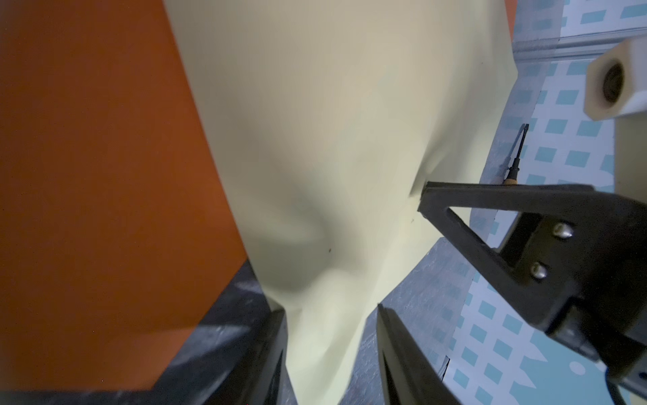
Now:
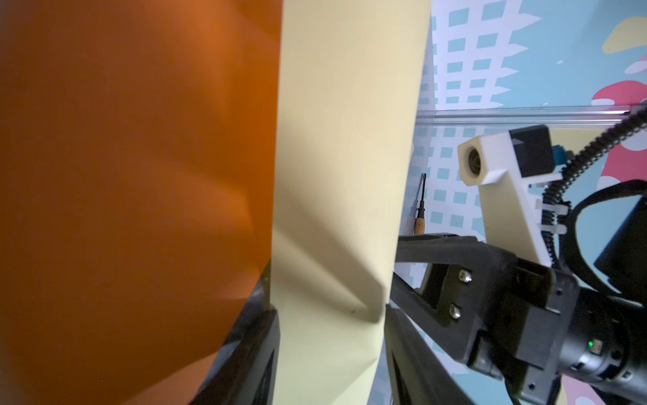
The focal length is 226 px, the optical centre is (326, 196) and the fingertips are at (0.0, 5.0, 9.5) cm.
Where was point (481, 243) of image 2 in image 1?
[600, 193]
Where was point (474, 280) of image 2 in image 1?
[577, 236]
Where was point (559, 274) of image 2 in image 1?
out of view
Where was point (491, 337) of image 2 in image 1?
[590, 308]
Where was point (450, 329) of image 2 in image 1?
[528, 289]
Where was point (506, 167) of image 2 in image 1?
out of view
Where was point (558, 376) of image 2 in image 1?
out of view
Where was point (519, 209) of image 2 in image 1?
out of view
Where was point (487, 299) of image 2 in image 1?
[592, 261]
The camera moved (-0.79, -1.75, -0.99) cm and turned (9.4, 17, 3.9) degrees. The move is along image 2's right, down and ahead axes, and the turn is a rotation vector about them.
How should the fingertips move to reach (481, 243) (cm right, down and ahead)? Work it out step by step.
Same point in image 1: (600, 193)
Lens distortion: small, but non-square pixels can throw off triangulation
Estimated depth ≈ 13.5 cm
Right of the camera = (x − centre x) × depth ÷ focal length = (481 − 326) × 13.5 ÷ 226 = 9.3 cm
Down from the camera = (y − centre y) × depth ÷ focal length = (243 − 196) × 13.5 ÷ 226 = 2.8 cm
Offset = (right, down, depth) − fingertips = (9.3, 2.8, 13.5) − (0.0, 5.0, 9.5) = (9.3, -2.2, 4.0) cm
Between the fingers? no
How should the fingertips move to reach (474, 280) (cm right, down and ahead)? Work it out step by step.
Same point in image 1: (577, 236)
Lens distortion: small, but non-square pixels can throw off triangulation
Estimated depth ≈ 13.3 cm
Right of the camera ≈ 8.7 cm
Down from the camera ≈ 4.6 cm
Offset = (right, down, depth) − fingertips = (8.7, 4.6, 13.3) − (0.0, 5.0, 9.5) = (8.7, -0.4, 3.8) cm
Between the fingers? no
